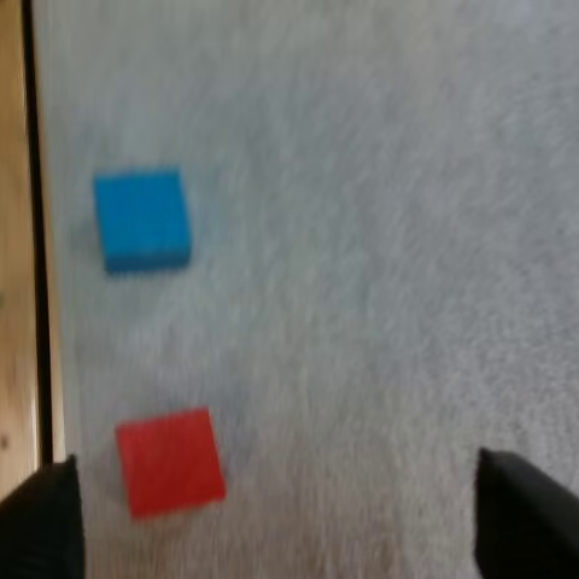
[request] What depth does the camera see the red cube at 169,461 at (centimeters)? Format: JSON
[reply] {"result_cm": 30.1}
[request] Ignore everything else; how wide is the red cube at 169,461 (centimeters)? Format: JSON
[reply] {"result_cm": 4.0}
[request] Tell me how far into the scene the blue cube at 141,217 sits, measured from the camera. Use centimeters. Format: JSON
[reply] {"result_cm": 32.6}
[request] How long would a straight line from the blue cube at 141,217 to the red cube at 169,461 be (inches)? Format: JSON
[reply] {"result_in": 4.2}
